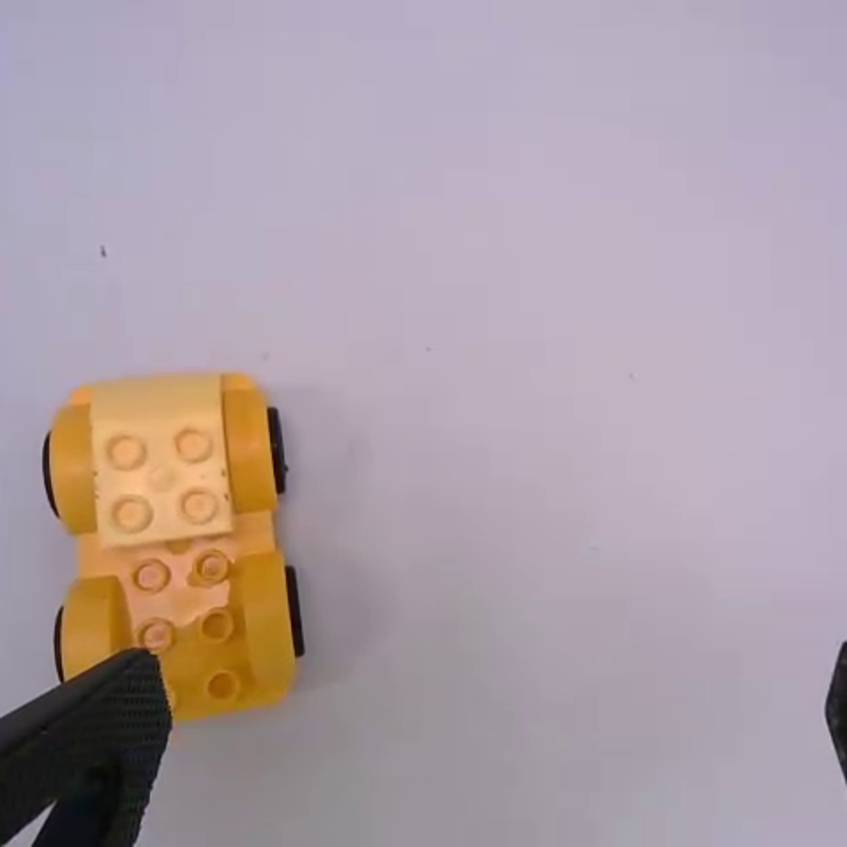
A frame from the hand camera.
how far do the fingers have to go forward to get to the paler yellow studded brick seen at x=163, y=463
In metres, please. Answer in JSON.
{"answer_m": 0.085}

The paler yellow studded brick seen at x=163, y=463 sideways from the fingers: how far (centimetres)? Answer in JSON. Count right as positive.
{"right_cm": -8.5}

